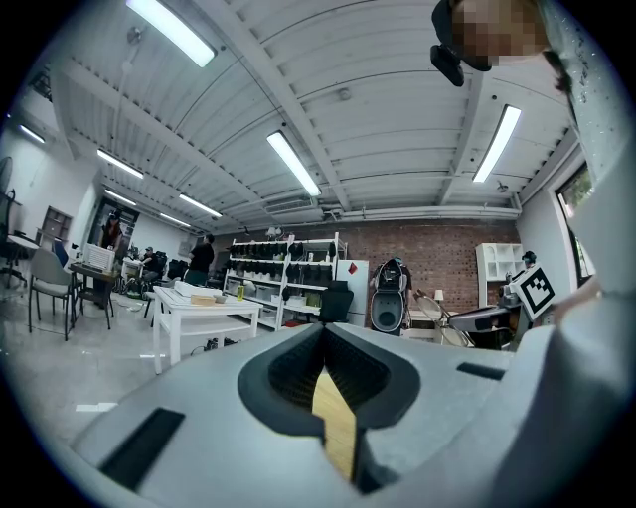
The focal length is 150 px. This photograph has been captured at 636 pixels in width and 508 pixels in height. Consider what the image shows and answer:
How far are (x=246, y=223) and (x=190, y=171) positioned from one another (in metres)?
2.34

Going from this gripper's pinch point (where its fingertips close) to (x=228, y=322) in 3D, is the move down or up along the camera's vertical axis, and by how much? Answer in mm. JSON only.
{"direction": "down", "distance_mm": 584}

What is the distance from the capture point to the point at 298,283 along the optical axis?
2850 millimetres

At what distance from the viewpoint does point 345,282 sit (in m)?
2.19

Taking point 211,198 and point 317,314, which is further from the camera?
point 211,198

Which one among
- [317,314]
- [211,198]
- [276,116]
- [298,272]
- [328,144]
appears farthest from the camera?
[211,198]

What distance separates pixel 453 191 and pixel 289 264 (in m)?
3.42

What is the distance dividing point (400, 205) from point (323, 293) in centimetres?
247.6

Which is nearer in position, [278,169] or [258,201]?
[278,169]

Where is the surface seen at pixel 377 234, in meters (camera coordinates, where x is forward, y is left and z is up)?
(2.970, -1.177, 0.362)

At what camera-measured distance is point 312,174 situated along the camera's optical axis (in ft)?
8.02

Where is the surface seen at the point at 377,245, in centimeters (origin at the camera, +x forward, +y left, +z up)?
(291.4, -115.2, 13.3)

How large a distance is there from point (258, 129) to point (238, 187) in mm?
1502

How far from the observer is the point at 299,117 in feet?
4.40

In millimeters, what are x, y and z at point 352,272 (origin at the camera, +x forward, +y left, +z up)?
(2331, -511, -322)

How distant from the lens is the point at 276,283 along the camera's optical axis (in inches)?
111.40

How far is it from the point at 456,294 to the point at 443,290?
260mm

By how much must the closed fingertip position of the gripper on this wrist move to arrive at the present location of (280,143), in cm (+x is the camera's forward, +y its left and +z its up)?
(135.1, 45.6, 129.8)

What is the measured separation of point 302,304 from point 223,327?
67.98 inches

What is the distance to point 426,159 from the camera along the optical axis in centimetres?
169.8

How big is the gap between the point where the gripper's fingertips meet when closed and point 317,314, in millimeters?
2394

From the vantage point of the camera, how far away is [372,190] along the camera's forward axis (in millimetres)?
2677

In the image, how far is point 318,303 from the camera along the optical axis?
2615 mm

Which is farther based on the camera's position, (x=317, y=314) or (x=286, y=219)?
(x=286, y=219)

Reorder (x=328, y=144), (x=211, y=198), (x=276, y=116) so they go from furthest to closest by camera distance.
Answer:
(x=211, y=198), (x=328, y=144), (x=276, y=116)

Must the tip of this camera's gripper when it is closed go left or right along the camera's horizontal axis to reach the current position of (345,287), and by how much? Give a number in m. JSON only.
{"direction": "right", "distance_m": 0.364}

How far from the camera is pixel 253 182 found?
2.76 metres
